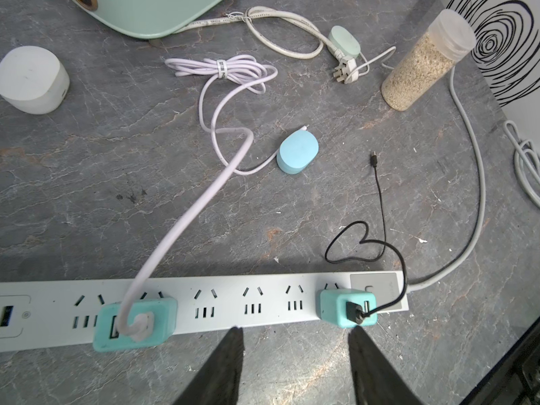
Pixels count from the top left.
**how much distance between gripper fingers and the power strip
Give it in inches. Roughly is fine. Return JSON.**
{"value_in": 5}

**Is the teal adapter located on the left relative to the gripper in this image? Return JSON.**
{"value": true}

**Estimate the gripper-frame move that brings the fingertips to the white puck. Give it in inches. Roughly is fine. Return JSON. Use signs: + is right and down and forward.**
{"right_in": -10, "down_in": -3, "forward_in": 7}

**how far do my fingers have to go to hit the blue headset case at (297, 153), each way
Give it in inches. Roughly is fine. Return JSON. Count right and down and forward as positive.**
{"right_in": 0, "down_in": 0, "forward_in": 9}

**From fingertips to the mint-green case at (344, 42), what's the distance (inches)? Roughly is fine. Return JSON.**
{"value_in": 17}

